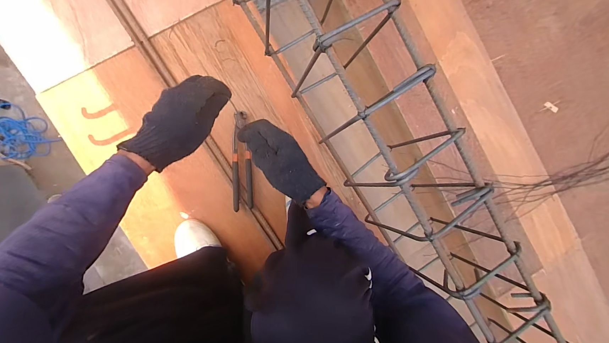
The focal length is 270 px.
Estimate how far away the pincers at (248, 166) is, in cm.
63.4
